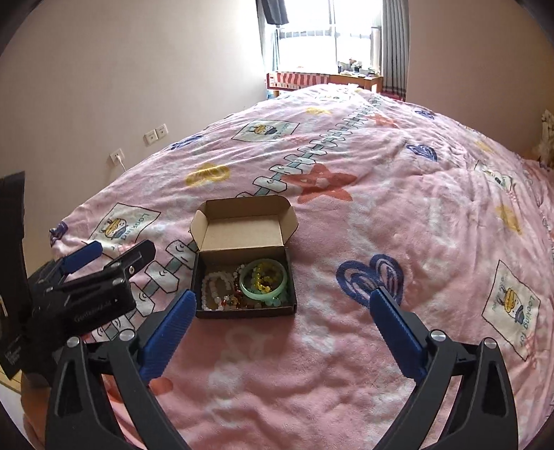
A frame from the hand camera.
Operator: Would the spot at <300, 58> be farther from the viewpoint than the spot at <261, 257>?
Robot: yes
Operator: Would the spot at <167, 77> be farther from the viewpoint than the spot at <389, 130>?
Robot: yes
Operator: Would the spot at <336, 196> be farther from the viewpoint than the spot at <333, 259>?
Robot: yes
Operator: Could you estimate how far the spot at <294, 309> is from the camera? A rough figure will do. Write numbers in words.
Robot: twenty-nine centimetres
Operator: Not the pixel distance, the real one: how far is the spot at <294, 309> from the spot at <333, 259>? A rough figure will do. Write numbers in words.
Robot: eleven centimetres
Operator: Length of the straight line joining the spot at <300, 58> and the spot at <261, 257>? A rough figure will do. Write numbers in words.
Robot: two hundred ninety-seven centimetres
